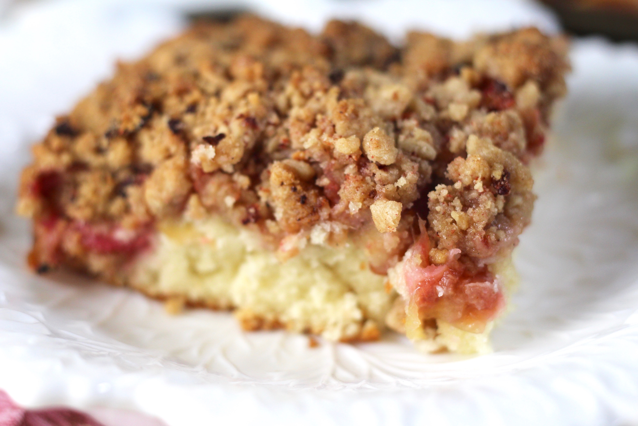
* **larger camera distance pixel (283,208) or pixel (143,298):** Pixel (143,298).
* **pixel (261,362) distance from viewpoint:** 5 inches.
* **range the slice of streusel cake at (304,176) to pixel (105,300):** 2 inches.
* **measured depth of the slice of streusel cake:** 5 inches.
